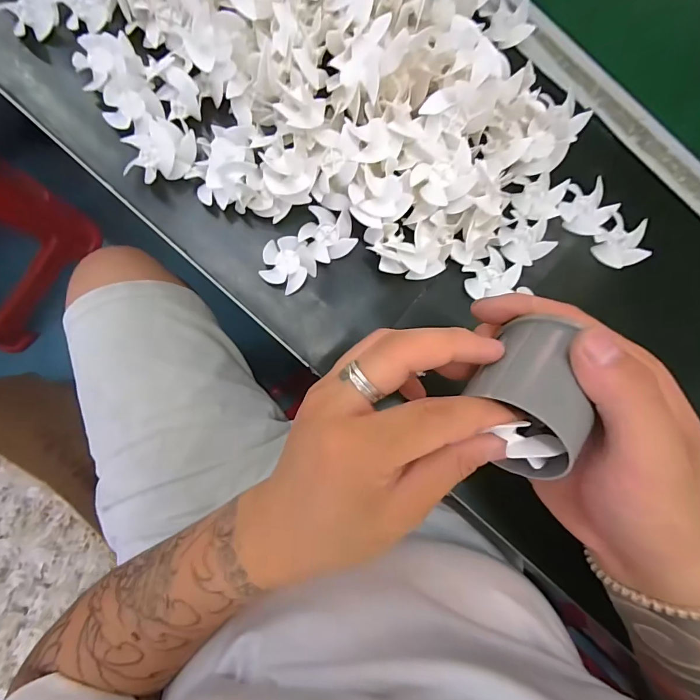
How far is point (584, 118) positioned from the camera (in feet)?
1.098

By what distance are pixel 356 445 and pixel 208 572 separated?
123mm

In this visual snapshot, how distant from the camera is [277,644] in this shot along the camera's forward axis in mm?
252

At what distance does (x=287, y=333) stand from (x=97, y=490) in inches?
11.26

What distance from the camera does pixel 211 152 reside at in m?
0.285

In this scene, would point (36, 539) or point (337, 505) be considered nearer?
point (337, 505)

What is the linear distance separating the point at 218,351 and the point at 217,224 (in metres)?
0.179

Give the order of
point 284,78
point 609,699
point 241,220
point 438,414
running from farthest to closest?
point 241,220 → point 284,78 → point 609,699 → point 438,414

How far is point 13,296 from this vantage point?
834mm

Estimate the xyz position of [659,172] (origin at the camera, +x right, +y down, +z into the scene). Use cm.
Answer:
(24.8, -14.4, 35.7)

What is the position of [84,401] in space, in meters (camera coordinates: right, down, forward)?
(-0.293, 0.057, 0.414)

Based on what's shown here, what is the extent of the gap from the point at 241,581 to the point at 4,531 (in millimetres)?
837

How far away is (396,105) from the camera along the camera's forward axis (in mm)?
275

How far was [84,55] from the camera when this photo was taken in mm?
272

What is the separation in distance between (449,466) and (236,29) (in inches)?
12.47

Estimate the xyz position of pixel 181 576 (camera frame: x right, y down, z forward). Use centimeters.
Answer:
(-9.8, 13.1, 22.2)

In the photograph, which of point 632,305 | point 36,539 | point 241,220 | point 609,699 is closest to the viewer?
point 609,699

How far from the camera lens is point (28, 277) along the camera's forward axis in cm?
84.1

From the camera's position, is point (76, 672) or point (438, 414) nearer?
point (438, 414)

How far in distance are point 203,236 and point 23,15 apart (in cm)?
19.9

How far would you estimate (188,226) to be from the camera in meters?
0.302

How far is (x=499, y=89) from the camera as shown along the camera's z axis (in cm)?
29.5
